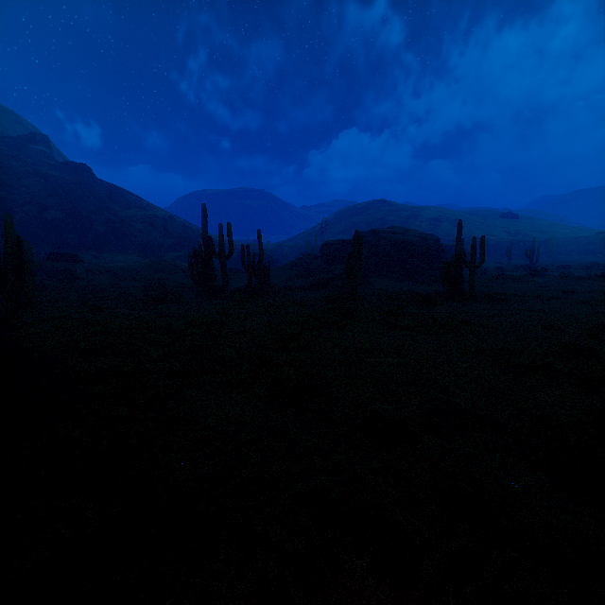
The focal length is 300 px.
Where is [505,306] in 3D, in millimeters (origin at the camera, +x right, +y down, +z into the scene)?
(8651, 181, 12906)

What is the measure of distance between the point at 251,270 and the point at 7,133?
2946 inches

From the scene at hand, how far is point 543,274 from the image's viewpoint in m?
26.8

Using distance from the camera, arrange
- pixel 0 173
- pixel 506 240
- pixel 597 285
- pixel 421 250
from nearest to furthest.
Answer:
pixel 597 285
pixel 421 250
pixel 0 173
pixel 506 240

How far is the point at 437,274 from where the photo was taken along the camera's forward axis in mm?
24141

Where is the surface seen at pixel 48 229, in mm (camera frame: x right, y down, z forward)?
(-31072, -8969, 37031)

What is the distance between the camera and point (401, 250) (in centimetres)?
2688

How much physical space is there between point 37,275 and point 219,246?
1396 centimetres

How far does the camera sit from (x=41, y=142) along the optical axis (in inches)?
2143

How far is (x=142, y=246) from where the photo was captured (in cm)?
4312

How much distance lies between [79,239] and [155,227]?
403 inches

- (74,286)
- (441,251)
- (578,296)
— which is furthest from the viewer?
(441,251)

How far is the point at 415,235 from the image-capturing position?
96.7 ft

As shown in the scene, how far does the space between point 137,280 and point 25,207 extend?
24.5 metres

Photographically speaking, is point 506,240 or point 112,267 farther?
point 506,240

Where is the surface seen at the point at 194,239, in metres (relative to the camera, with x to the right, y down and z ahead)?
(-18.45, -10.72, 51.56)

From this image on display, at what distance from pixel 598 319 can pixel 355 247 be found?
31.1ft

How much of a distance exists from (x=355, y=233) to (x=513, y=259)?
195 ft

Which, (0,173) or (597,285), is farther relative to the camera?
(0,173)

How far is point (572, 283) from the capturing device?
19.8 m

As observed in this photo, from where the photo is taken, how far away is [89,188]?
158 feet

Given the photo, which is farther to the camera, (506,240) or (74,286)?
(506,240)

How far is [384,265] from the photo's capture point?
26891 millimetres
